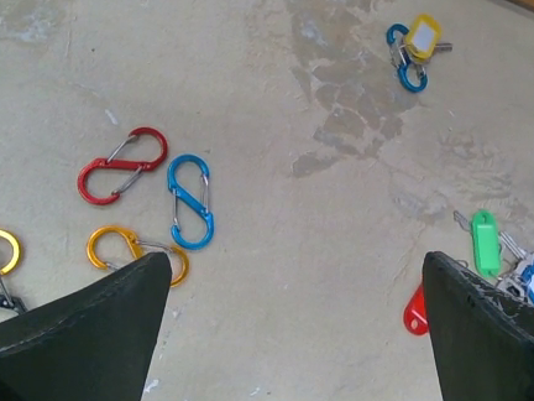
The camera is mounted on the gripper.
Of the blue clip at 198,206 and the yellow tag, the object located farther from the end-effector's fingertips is the yellow tag.
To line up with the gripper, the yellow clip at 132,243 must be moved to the right in this image.
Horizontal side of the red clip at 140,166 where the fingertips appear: right
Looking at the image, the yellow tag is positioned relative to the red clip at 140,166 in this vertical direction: up.
